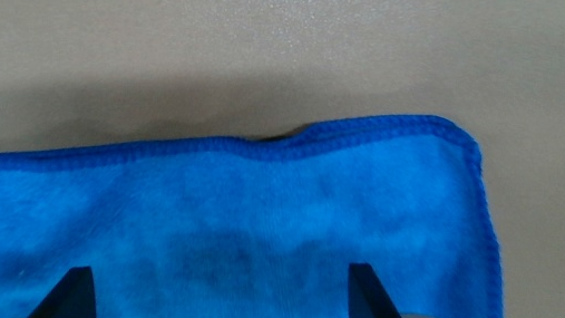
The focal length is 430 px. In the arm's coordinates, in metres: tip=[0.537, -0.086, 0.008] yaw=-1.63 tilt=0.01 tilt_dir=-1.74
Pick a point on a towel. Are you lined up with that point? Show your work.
Towel: at (218, 243)
Where the gripper would land: (222, 261)
Gap right in the picture ≈ 0.000 m
Gap up in the picture ≈ 0.007 m
Picture right, in the arm's axes = (cos(yaw), sin(yaw)) = (cos(-1.63), sin(-1.63)) = (-0.059, -0.998)
Picture up, in the arm's axes = (-sin(yaw), cos(yaw)) = (0.998, -0.059)
Move = gap right * picture right + gap up * picture up = 0.000 * (-0.059, -0.998) + 0.007 * (0.998, -0.059) = (0.007, 0.000) m
New position = tip + move = (0.537, -0.086) + (0.007, 0.000) = (0.544, -0.086) m
Distance to move = sqrt(0.007^2 + 0.000^2) = 0.007 m
Lined up (within 0.02 m)? 0.007 < 0.02, so yes
